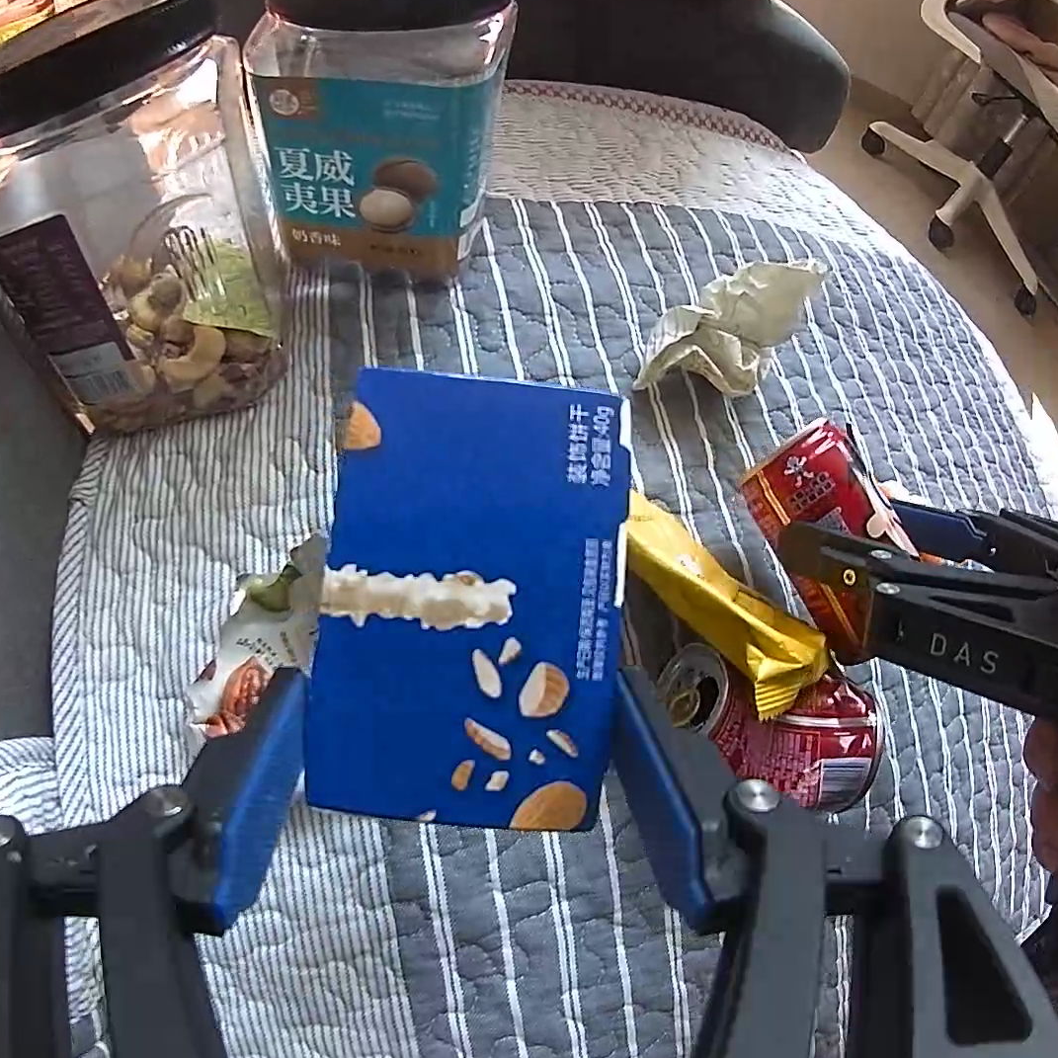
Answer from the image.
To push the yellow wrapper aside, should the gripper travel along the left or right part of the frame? Right.
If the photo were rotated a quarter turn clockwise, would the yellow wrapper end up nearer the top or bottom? Bottom.
